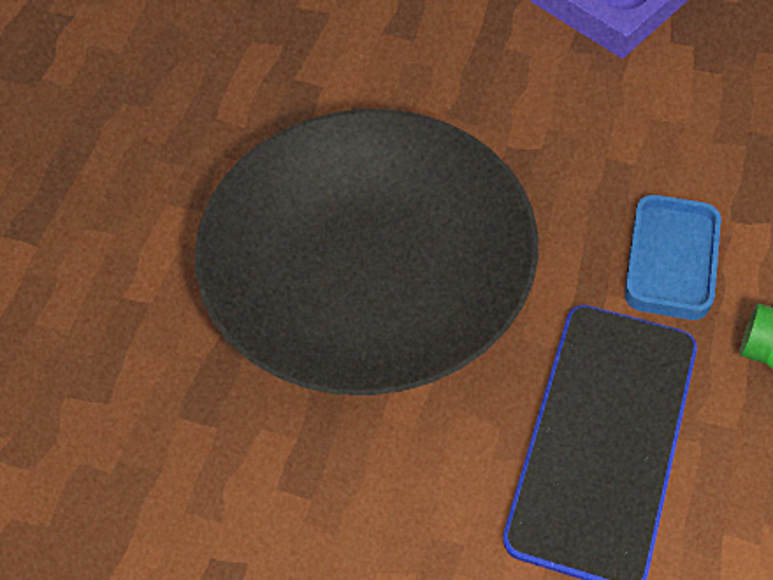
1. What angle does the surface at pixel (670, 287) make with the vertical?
90°
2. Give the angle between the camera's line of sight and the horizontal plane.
59°
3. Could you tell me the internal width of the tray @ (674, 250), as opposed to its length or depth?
4cm
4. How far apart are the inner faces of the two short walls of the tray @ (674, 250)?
7cm
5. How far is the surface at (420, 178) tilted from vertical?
56°
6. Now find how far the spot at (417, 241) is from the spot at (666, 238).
15cm
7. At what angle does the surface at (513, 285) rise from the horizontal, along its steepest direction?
51°
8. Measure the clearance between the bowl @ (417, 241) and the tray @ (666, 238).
6cm
